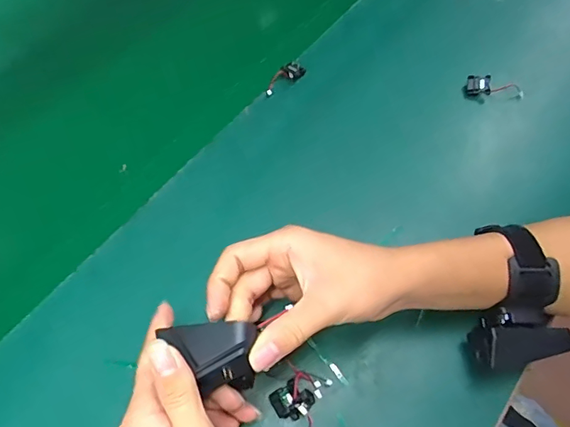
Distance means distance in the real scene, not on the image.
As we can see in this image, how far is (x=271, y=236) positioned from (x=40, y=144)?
67.4 centimetres

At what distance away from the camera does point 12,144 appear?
80.5cm

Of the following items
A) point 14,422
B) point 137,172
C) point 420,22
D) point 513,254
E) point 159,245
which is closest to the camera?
point 513,254

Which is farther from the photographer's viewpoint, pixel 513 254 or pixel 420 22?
pixel 420 22

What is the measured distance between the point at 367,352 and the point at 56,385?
24.8 centimetres

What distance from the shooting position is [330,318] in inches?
11.34

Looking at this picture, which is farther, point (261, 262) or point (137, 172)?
point (137, 172)

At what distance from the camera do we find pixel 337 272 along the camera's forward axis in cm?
29.8

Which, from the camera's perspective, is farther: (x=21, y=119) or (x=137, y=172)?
(x=137, y=172)

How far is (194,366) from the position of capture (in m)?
0.285

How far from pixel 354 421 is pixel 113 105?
27.61 inches

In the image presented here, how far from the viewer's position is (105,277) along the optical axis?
0.410m

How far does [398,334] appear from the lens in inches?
14.91

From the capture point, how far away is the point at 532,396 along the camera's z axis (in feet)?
1.782

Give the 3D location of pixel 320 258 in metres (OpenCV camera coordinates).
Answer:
(0.023, 0.029, 0.302)

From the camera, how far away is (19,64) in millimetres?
767

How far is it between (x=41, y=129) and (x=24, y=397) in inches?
22.75

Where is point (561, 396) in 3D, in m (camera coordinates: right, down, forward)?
(0.303, 0.200, 0.505)

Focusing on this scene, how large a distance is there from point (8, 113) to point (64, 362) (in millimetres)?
574

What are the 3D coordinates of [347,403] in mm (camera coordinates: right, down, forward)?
(48, 146, 358)

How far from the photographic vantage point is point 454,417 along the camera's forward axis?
0.353 meters

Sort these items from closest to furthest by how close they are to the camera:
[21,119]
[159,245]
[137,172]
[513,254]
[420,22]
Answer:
[513,254], [159,245], [420,22], [21,119], [137,172]

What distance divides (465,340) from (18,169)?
2.542 feet
